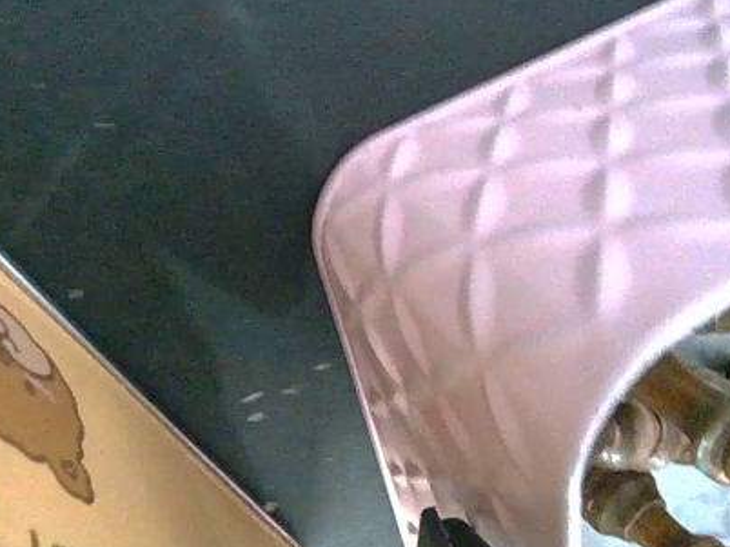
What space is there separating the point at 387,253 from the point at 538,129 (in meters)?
0.024

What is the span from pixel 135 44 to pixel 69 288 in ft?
0.098

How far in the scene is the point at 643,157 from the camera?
0.265 ft

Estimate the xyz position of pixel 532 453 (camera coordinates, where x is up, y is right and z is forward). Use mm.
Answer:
(-18, 17, 73)

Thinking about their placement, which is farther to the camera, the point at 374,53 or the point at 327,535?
the point at 327,535

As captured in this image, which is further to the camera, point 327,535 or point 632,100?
point 327,535

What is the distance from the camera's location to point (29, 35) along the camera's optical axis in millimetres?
71

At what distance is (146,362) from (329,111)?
0.041m

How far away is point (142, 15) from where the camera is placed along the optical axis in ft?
0.249

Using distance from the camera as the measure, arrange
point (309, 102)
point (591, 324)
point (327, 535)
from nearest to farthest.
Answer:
point (591, 324), point (309, 102), point (327, 535)

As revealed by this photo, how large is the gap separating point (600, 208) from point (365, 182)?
2.8cm

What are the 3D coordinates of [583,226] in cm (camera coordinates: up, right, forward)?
(0.5, 2.2, 7.5)

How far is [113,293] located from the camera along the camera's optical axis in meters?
0.088

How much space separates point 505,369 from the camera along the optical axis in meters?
0.073

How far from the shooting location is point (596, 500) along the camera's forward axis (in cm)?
13.9

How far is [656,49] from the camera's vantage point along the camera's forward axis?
0.099 meters

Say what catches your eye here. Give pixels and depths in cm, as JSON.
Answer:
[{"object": "quilted tin", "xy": [503, 284], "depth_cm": 7.4}]

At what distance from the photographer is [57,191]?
7.9 cm
